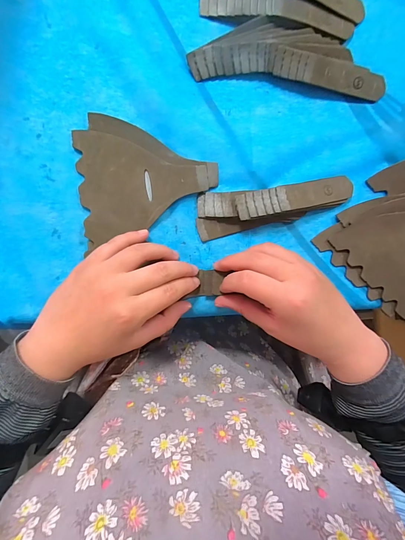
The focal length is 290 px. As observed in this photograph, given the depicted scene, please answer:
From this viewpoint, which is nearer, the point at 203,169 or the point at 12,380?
the point at 12,380

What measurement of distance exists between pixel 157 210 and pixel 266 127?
0.481 ft

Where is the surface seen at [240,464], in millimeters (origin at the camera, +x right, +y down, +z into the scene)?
(26, 133, 198)

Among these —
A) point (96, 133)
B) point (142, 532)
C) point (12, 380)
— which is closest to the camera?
point (142, 532)

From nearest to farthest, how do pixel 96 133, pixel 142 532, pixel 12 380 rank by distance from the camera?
1. pixel 142 532
2. pixel 12 380
3. pixel 96 133

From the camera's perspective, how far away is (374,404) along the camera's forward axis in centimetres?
26.6

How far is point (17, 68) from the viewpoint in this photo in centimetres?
28.1

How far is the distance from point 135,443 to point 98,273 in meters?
0.134

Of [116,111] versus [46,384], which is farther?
[116,111]

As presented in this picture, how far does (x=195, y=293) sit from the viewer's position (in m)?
0.296

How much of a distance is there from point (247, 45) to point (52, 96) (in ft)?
0.660

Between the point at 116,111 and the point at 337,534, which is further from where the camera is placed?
the point at 116,111

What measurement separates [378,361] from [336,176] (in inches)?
7.59

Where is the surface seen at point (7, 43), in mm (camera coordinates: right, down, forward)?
(-187, -218, 279)

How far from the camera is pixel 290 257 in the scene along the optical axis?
258mm

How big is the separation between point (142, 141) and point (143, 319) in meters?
0.176

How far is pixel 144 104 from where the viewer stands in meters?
0.292

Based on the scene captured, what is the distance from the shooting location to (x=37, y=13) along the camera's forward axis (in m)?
0.285

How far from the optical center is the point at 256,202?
0.286 m

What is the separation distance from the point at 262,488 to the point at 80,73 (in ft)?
1.269

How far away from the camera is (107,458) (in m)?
0.204

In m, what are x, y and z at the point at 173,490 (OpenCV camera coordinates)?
(-0.018, 0.137, 0.181)

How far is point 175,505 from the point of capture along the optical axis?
0.574 feet
